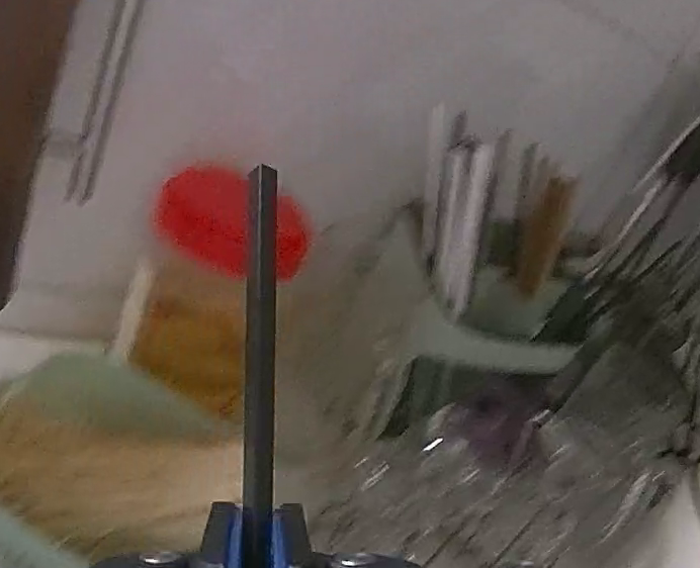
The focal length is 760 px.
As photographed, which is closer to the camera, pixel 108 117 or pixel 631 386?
pixel 108 117

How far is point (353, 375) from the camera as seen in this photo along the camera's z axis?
0.488m

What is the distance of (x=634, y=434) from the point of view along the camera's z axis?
0.514 meters

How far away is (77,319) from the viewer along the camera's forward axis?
52.1 cm

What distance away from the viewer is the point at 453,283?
0.496m

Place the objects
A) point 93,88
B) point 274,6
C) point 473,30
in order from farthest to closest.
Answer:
point 473,30 → point 274,6 → point 93,88

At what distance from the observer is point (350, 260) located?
525mm

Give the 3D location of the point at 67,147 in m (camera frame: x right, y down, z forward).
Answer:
(-0.147, -0.075, 0.378)

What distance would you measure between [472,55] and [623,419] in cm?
27.9

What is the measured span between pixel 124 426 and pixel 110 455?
0.058 m

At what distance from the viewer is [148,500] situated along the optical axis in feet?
1.170

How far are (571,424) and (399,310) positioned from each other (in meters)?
0.138

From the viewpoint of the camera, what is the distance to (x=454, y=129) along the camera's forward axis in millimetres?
478

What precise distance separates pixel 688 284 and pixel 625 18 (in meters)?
0.238

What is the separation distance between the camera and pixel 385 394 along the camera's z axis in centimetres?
46.4

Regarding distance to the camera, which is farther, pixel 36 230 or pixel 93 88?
pixel 36 230

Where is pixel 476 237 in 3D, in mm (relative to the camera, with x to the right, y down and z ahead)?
(79, -30, 471)

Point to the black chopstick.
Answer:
(262, 359)
